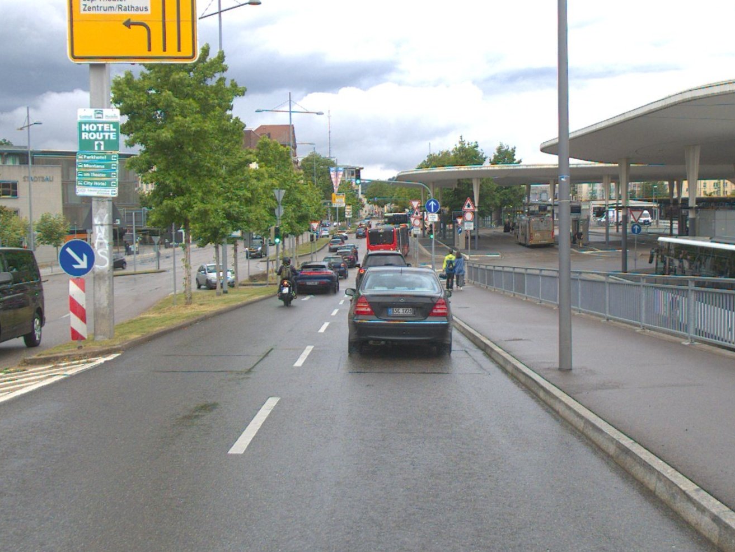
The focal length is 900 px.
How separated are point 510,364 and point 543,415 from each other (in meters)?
3.53

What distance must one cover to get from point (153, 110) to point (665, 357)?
18.6 m

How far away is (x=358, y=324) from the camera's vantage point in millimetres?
13918

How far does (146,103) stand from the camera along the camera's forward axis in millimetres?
25972

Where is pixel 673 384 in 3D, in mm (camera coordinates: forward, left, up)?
(9642, -3292, -1118)

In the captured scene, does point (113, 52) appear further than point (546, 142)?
No

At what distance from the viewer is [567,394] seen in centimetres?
938

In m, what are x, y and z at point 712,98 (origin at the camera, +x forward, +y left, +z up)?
(27.90, -10.86, 5.29)

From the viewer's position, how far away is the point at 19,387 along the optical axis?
11035 mm

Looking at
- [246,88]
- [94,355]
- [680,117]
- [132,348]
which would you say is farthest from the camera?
[680,117]

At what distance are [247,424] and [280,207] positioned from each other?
3843 cm

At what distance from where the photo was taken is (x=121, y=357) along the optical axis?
14398 mm

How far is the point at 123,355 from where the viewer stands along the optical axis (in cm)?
1481

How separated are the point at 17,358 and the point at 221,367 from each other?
497 centimetres

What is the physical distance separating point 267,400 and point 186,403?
2.85ft

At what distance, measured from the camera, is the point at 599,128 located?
39459 mm

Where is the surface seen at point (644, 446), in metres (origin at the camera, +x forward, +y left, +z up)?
(6.68, -2.06, -1.21)

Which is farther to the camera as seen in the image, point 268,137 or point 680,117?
point 268,137

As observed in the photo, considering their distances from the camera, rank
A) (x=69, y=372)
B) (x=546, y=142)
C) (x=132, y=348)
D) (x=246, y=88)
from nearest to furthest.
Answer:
(x=69, y=372) → (x=132, y=348) → (x=246, y=88) → (x=546, y=142)

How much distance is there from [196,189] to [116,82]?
370cm

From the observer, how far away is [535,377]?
1088 cm

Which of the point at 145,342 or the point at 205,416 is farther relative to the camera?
the point at 145,342

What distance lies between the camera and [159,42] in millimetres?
16352
